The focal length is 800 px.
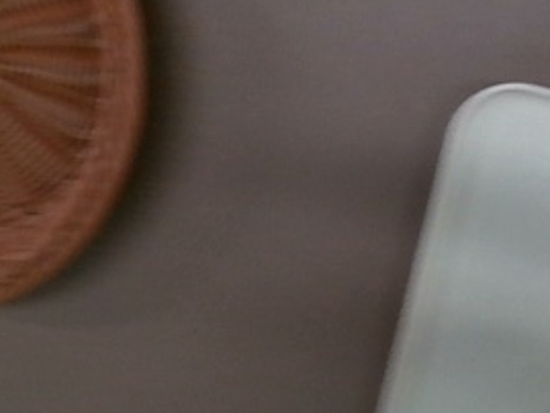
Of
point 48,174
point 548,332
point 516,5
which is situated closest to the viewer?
point 516,5

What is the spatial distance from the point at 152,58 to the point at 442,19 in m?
0.165

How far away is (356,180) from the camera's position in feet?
1.454

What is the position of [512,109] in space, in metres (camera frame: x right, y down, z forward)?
(0.126, -0.052, 0.410)

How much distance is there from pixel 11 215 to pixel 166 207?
0.094 m

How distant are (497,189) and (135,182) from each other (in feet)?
0.689

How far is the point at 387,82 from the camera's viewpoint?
42.7 centimetres

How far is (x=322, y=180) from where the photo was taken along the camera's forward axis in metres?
0.449

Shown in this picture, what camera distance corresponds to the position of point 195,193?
47.1 cm

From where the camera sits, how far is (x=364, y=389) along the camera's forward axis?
18.45 inches

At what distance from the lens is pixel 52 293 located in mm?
511

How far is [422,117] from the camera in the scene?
16.77 inches

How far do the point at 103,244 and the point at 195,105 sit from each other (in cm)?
10.5

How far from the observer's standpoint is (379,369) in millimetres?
463

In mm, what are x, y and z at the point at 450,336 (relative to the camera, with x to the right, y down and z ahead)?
(101, 74, 446)

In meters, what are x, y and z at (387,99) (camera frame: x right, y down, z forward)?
(0.062, -0.059, 0.429)

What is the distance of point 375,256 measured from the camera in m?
0.450

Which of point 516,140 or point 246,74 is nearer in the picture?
point 516,140

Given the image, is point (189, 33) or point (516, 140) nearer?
point (516, 140)

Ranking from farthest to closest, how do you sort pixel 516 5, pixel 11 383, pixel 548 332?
pixel 11 383 → pixel 548 332 → pixel 516 5

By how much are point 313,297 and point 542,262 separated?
13.3 cm

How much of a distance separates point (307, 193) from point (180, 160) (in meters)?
0.077
